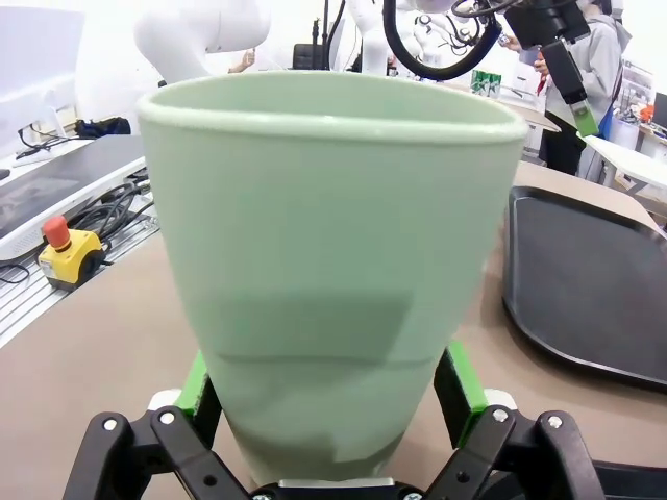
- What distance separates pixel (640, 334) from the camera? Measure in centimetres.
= 23.5
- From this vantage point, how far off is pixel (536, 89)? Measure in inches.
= 105.8
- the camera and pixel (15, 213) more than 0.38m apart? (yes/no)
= yes
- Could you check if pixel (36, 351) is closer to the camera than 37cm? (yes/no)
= yes
